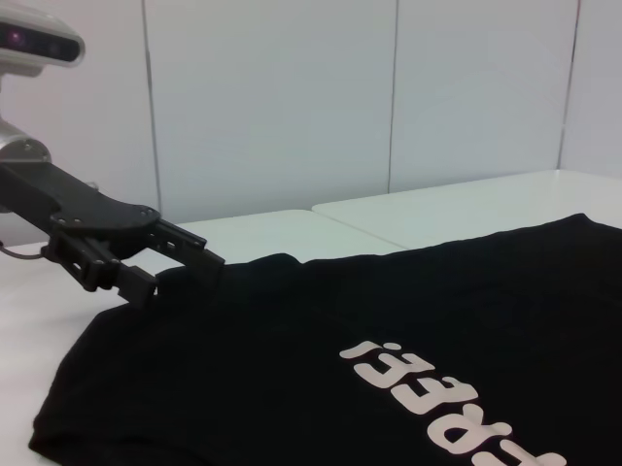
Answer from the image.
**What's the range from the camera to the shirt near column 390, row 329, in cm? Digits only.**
48.4

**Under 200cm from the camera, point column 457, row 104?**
yes

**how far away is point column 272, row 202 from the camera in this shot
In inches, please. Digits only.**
36.5

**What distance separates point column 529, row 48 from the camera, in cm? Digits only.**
105.4

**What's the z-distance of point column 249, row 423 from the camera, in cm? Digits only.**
35.7

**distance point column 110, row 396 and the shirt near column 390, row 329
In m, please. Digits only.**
0.220

